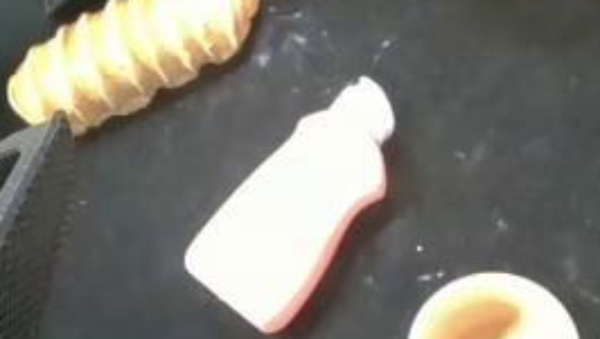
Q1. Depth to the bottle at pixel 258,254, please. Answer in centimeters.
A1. The camera sees the bottle at pixel 258,254 at a depth of 30.5 cm.

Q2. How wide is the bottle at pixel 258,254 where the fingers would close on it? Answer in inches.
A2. Width-wise, the bottle at pixel 258,254 comes in at 1.8 in.

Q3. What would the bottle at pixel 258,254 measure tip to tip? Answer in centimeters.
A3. Physically, the bottle at pixel 258,254 is about 11.3 cm in length.

